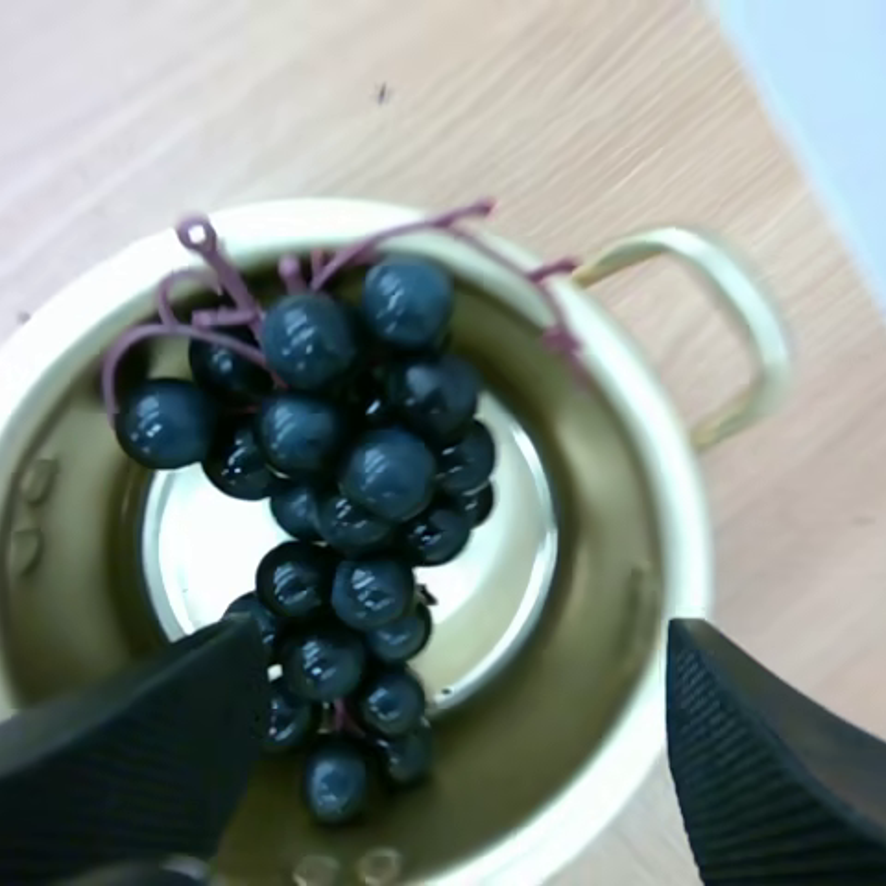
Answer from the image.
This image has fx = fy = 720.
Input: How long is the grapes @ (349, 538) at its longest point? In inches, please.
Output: Roughly 0.6 inches at its longest.
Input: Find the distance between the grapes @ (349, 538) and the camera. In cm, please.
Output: Depth: 16.0 centimetres.
